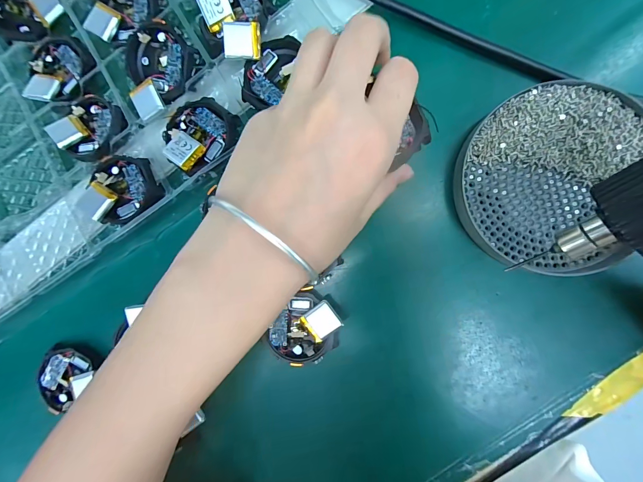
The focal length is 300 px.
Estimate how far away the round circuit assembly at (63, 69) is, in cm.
23.0
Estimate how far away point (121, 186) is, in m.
0.206
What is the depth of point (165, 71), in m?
0.205
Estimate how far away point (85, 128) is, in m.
0.214
